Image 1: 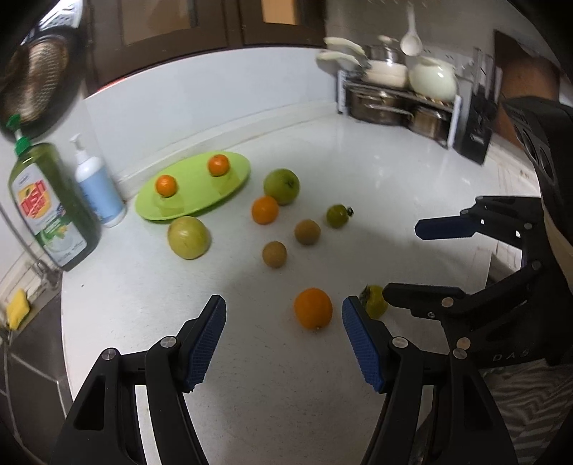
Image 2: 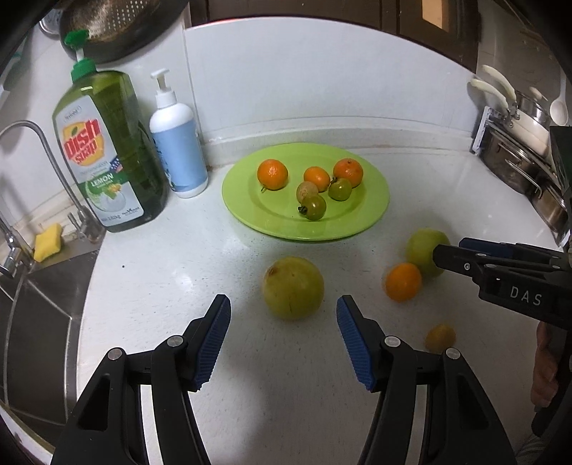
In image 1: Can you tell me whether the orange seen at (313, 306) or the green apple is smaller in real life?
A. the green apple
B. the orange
B.

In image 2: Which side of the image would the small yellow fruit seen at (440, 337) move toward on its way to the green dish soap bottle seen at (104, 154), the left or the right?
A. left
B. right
A.

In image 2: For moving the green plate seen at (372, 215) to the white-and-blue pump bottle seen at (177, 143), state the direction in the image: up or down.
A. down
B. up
B.

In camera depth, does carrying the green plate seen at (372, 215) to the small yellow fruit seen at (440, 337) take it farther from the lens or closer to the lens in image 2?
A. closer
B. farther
A.

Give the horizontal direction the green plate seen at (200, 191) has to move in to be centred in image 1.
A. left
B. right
B.

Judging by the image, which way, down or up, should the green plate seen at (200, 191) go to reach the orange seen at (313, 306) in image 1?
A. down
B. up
A.

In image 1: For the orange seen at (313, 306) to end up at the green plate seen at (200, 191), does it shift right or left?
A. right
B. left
B.

